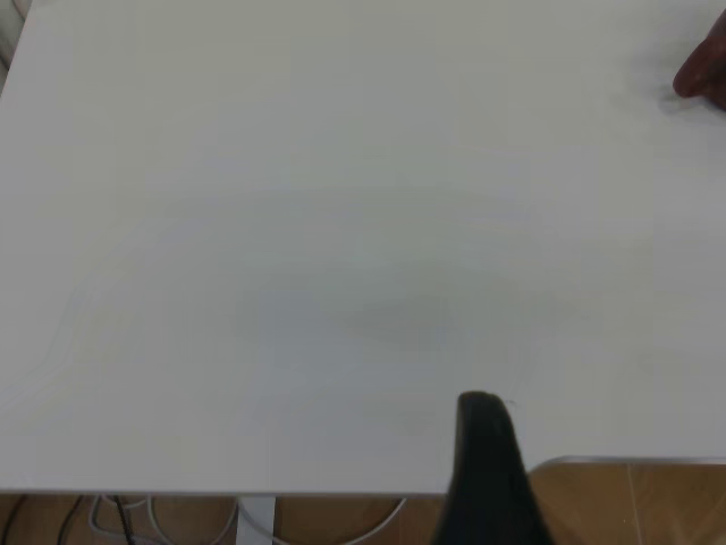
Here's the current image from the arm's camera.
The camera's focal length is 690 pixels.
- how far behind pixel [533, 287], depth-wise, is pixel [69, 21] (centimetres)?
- 12 cm behind.
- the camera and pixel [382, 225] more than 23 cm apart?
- yes
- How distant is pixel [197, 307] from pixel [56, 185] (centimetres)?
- Somewhere around 16 cm.
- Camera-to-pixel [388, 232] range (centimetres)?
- Depth: 53 cm.
